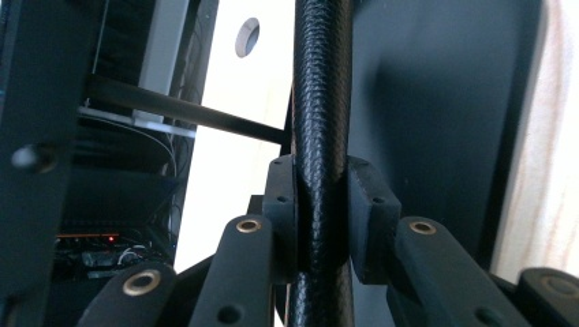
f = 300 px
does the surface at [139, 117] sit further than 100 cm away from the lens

Yes

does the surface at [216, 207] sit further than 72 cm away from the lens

No

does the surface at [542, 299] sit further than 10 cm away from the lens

No

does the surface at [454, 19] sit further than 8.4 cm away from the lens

Yes

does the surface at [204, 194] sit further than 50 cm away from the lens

No

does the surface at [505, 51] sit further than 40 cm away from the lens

No

